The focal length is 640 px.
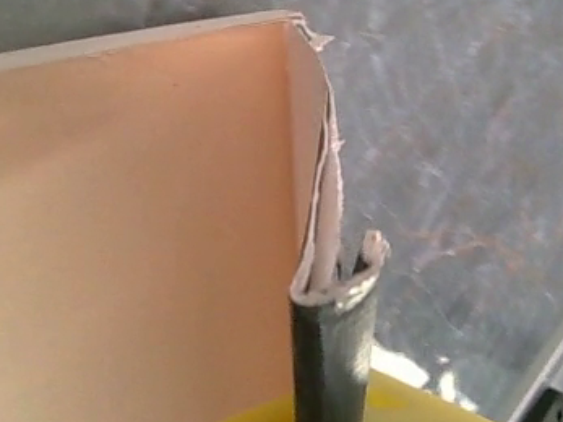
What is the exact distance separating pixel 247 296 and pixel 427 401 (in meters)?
0.117

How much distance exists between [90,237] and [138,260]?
1.5cm

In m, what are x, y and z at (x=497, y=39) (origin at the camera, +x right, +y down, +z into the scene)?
(0.090, -0.071, 0.255)

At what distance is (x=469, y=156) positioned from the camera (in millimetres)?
262

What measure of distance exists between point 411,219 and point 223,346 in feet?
0.301

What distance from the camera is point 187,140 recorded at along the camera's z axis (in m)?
0.166

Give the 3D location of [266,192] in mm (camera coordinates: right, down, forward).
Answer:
(-4, -6, 189)

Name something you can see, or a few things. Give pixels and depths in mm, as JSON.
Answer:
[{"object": "orange cover", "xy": [55, 262], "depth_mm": 150}]

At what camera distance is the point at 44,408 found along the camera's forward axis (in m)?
0.158

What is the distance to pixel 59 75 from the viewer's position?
139 mm

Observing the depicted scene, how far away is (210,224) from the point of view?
0.178m

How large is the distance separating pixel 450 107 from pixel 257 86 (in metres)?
0.099

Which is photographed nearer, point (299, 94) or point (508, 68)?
point (299, 94)

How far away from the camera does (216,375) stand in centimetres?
19.4

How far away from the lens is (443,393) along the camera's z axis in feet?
0.969

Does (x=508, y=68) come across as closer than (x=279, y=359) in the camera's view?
No

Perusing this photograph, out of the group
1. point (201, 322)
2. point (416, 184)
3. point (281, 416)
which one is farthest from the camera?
point (416, 184)

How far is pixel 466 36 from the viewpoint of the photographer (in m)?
0.240
